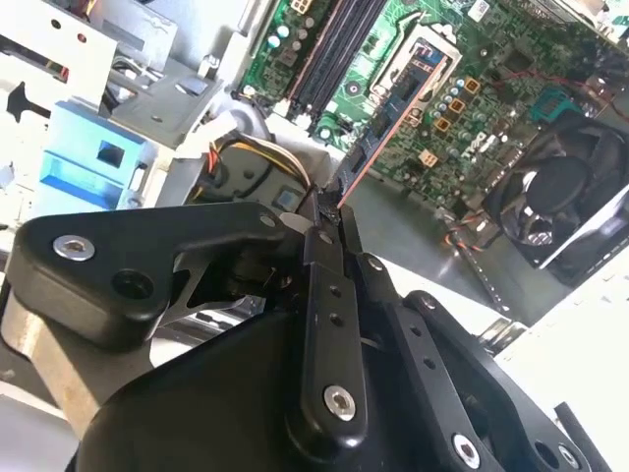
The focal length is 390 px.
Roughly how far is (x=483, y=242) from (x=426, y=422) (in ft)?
0.97

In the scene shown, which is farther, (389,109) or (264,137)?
(264,137)

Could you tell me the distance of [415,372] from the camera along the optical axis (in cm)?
7.6

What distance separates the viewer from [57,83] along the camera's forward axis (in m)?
0.17

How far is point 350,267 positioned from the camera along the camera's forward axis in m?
0.12

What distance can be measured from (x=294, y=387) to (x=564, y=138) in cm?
29.3

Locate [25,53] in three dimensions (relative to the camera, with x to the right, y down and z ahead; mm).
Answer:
(-126, -79, 168)

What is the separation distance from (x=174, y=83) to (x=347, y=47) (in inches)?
5.15

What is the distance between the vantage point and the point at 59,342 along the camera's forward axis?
0.07 meters

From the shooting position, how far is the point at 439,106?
32.1 centimetres

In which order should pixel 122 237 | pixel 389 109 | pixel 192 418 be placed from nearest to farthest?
pixel 192 418 → pixel 122 237 → pixel 389 109

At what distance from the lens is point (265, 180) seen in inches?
14.44

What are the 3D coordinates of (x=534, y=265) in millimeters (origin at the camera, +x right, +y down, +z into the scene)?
(141, 20, 246)

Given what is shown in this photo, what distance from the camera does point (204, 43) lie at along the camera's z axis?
310 mm

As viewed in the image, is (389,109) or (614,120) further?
(614,120)

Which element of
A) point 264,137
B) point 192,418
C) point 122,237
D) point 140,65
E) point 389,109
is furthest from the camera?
point 264,137

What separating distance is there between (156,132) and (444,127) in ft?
0.79

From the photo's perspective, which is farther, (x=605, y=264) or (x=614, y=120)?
(x=614, y=120)

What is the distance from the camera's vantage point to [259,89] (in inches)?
12.42

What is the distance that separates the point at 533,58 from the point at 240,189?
273 millimetres

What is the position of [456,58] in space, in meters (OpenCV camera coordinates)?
(0.112, -0.138, 0.302)

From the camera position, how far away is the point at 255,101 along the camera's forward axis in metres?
0.32

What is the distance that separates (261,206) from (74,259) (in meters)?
0.06
